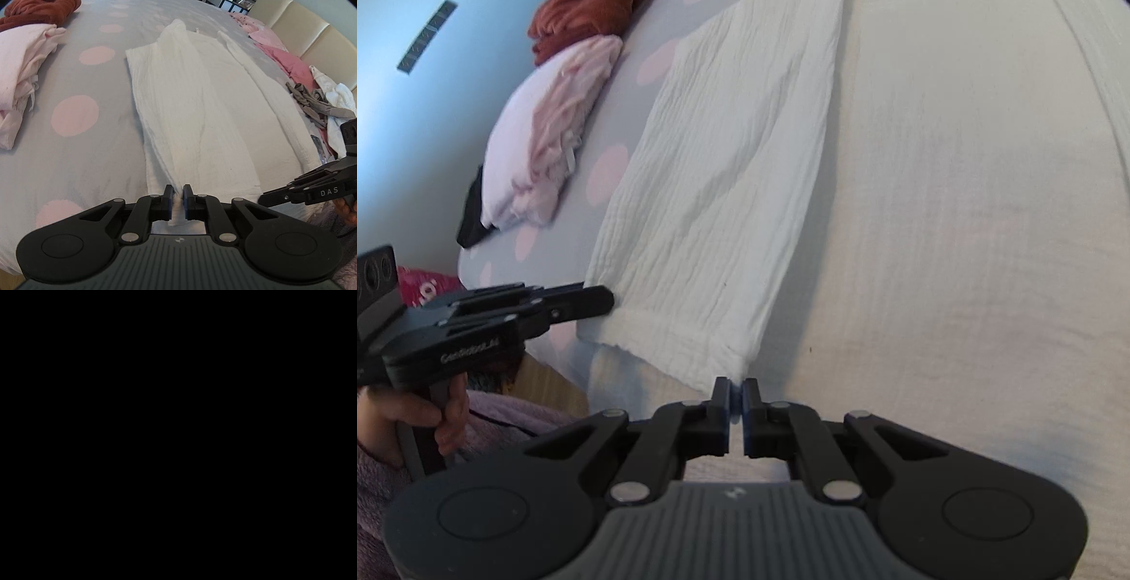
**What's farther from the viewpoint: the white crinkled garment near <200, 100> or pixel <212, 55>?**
pixel <212, 55>

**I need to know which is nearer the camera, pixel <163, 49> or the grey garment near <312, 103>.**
pixel <163, 49>

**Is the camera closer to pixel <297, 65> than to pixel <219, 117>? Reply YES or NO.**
NO

